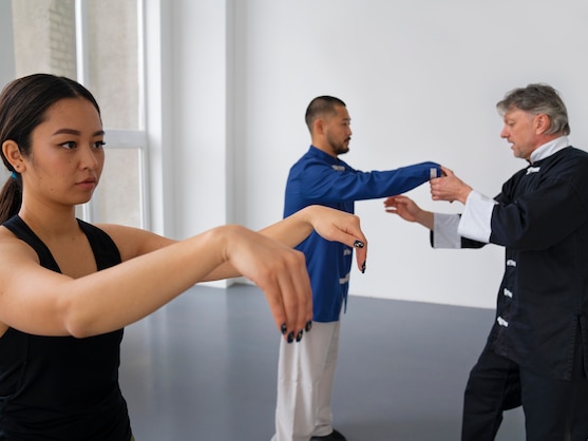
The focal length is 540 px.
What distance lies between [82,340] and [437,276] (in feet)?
14.4

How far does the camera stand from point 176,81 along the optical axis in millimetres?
5435

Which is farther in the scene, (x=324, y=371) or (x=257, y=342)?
(x=257, y=342)

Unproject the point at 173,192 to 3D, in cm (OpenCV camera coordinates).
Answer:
(-126, -29, 561)

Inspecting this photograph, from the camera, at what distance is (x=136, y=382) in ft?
10.7

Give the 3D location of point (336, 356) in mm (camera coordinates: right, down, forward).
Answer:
(213, 686, 2719)

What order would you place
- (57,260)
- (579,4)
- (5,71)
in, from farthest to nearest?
(579,4), (5,71), (57,260)

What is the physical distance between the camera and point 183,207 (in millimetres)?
5588

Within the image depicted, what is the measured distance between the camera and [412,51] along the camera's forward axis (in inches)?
194

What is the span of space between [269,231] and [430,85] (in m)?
4.17

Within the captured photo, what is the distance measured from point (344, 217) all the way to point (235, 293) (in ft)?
14.4

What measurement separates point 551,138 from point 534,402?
1012mm

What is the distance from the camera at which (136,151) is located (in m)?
5.40

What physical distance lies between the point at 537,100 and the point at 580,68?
2888 mm

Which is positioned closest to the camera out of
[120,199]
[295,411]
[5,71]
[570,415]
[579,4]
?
[570,415]

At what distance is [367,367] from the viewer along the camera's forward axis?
11.6 ft

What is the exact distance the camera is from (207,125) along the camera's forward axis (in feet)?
17.7

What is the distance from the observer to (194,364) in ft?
11.6

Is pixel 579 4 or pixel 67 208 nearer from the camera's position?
pixel 67 208

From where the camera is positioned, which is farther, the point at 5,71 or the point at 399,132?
the point at 399,132

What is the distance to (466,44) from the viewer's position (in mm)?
4783

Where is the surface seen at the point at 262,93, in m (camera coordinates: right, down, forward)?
(-0.32, -1.29, 5.43)

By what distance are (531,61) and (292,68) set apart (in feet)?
7.08
